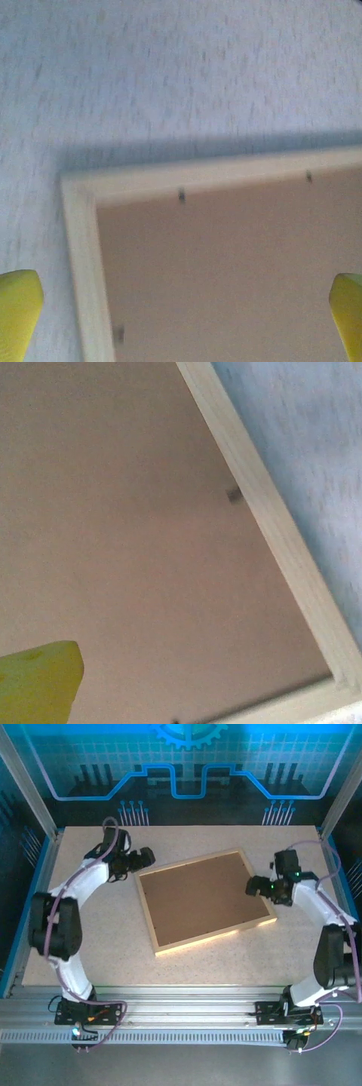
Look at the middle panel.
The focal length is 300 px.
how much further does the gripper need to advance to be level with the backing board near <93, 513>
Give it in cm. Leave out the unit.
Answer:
13.3
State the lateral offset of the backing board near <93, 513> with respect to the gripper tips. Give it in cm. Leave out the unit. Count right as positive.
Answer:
-9.6
